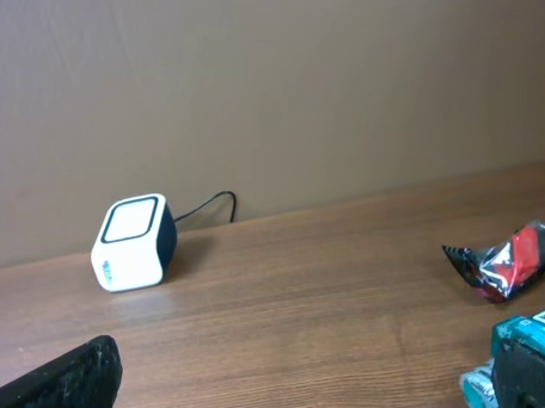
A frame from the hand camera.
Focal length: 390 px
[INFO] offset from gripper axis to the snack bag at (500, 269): right by 186 millimetres; down by 134 millimetres
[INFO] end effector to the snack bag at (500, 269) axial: 249 millimetres
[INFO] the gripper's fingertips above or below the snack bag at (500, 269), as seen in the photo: below
